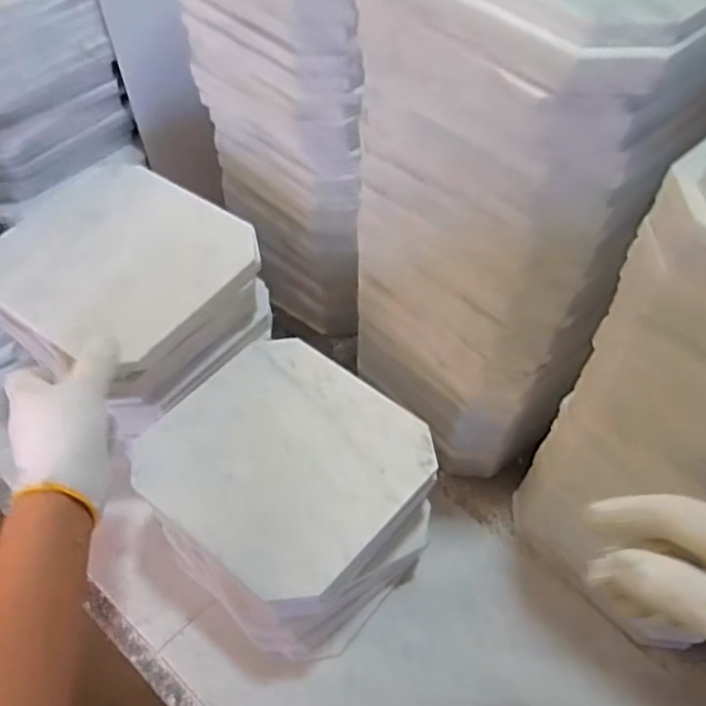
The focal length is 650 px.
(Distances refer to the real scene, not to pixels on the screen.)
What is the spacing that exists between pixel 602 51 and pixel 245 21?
31.8 centimetres

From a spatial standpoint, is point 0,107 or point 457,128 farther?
point 0,107

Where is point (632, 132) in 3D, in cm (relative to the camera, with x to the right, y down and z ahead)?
(14.0, -10.6, 38.9)

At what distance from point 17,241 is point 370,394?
0.339m

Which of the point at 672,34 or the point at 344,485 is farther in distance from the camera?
the point at 344,485

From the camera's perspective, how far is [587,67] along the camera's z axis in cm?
36.2

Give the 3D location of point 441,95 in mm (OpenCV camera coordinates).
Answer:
(46, -140, 424)

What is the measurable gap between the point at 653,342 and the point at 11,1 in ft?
1.988

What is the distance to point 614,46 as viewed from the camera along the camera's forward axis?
1.177 feet

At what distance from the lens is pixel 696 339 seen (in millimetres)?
372

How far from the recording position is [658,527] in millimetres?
329

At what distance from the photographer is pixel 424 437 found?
1.750 ft

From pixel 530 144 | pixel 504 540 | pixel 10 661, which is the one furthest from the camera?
pixel 504 540

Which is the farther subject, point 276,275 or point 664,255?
point 276,275

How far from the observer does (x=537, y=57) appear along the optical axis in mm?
370

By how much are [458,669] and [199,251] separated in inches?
16.76

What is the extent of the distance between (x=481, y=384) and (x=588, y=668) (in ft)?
0.855

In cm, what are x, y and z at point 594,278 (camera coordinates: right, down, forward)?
(15.7, -4.2, 47.8)

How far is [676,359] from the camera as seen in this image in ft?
1.287

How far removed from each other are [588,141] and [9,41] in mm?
526

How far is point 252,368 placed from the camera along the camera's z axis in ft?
1.848

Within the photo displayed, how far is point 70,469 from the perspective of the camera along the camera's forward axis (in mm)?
366

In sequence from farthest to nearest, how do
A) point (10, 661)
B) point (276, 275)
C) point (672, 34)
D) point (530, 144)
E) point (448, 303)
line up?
point (276, 275) → point (448, 303) → point (530, 144) → point (672, 34) → point (10, 661)
